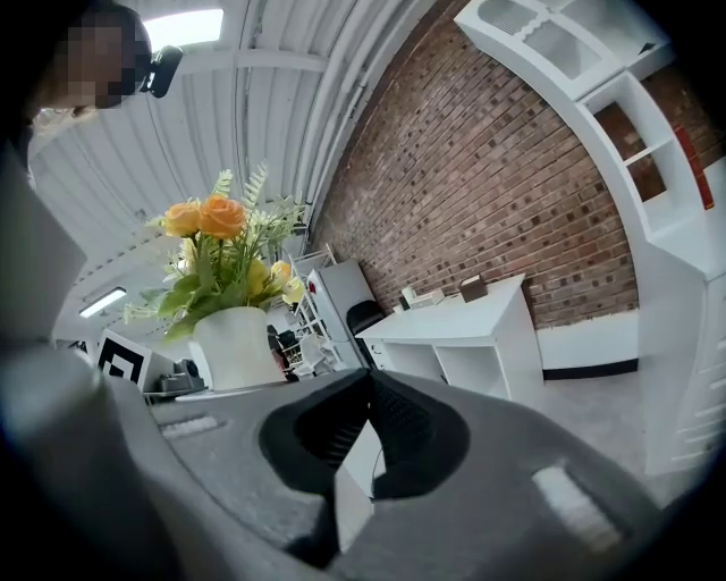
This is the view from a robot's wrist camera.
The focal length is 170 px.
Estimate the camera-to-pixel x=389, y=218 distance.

Roughly 1.52 meters.

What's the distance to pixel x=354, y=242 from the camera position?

Pixel x=354, y=242 sits about 2.13 meters away.

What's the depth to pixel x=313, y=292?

Depth: 2.04 meters.

